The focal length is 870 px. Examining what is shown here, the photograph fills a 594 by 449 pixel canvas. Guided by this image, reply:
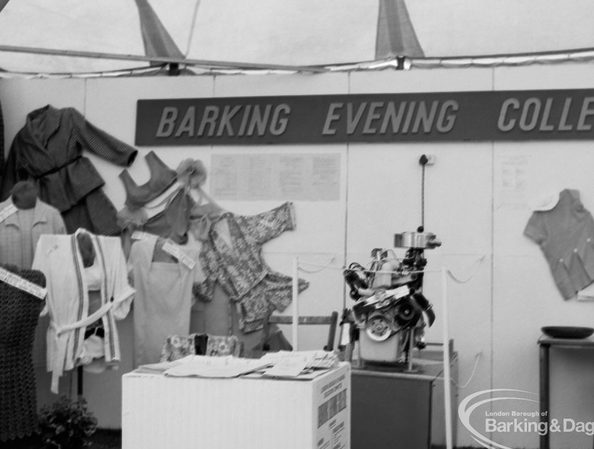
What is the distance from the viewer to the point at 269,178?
19.2ft

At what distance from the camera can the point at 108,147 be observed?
238 inches

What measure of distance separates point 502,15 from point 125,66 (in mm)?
2663

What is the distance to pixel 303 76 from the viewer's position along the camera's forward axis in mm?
5856

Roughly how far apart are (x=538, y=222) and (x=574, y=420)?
1.23 m

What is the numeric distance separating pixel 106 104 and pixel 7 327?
2237 millimetres

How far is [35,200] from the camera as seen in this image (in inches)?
221

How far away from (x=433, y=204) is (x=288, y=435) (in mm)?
3293

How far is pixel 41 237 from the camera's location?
5.11 metres

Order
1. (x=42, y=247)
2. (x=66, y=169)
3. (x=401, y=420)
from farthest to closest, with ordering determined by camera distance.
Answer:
(x=66, y=169) > (x=42, y=247) > (x=401, y=420)

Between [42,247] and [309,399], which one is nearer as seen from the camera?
[309,399]

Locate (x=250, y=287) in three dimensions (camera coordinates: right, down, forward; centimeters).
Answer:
(-31, 41, 574)

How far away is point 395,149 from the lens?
567 centimetres

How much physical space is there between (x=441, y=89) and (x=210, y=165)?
163 cm

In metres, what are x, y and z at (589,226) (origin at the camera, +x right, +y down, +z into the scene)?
(1.80, 0.01, 5.33)

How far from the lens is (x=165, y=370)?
2.72m

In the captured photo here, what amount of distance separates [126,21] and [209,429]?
3.61 metres

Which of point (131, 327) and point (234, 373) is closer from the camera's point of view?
point (234, 373)

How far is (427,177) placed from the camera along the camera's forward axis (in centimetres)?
560

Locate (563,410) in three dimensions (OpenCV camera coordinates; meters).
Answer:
(1.63, 1.14, 5.34)

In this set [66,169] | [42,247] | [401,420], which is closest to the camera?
[401,420]

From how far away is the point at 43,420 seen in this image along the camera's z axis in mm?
4818

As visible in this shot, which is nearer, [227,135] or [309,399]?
[309,399]
